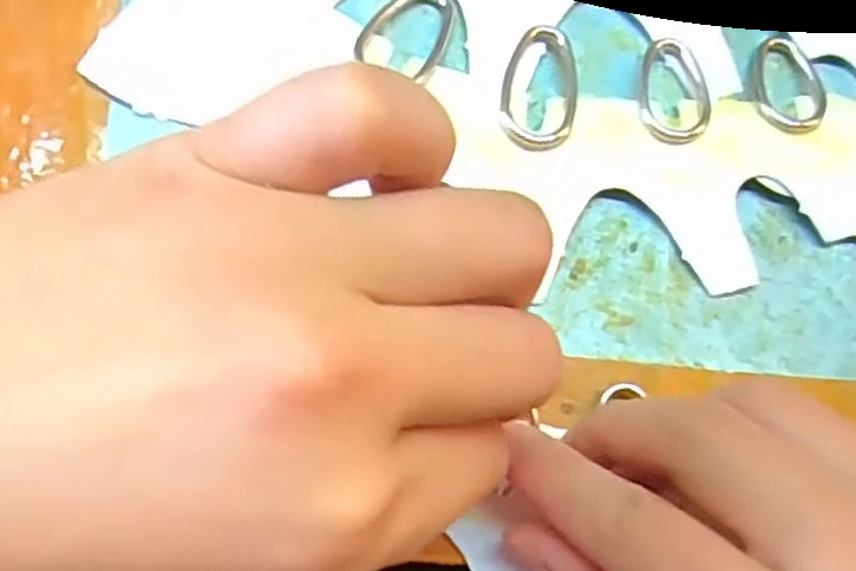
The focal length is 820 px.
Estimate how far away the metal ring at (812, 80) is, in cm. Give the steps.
Edges: (787, 35), (788, 131)
Physical size ≈ 2.6 cm
Size in the image = √((788 − 787)² + (131 − 35)²) = 96 px
Distance = focal length × physical size / size in the image = 820 × 2.6 / 96 = 22.2 cm
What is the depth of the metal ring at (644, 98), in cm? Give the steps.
Edges: (674, 39), (674, 144)
Physical size ≈ 2.8 cm
Size in the image = 144 − 39 = 105 px
Distance = focal length × physical size / size in the image = 820 × 2.8 / 105 = 21.9 cm
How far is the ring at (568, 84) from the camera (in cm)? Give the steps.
Edges: (546, 25), (532, 150)
Physical size ≈ 3.2 cm
Size in the image = √((546 − 532)² + (150 − 25)²) = 126 px
Distance = focal length × physical size / size in the image = 820 × 3.2 / 126 = 20.8 cm
